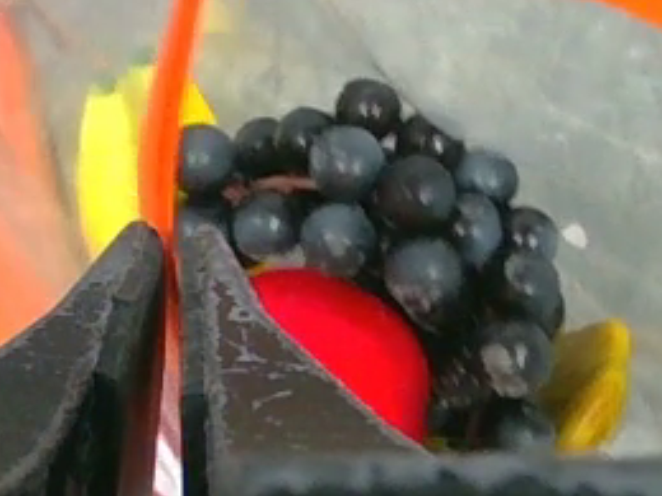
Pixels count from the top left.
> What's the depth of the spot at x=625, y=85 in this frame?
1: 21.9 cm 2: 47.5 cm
2: 47.5 cm
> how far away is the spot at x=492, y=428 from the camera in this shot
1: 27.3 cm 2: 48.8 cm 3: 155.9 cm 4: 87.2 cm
1: 27.3 cm
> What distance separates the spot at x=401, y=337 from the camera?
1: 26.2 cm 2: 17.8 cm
1: 26.2 cm
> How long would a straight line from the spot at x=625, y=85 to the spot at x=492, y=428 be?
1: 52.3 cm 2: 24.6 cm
2: 24.6 cm
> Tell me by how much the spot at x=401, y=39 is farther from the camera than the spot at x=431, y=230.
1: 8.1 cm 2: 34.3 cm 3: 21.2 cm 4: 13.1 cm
3: 21.2 cm
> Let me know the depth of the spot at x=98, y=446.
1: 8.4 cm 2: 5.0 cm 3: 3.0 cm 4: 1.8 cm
1: 8.4 cm
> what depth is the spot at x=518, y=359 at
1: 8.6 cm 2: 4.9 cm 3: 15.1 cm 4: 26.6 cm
4: 26.6 cm
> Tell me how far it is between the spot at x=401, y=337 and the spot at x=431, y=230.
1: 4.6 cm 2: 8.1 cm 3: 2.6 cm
3: 2.6 cm
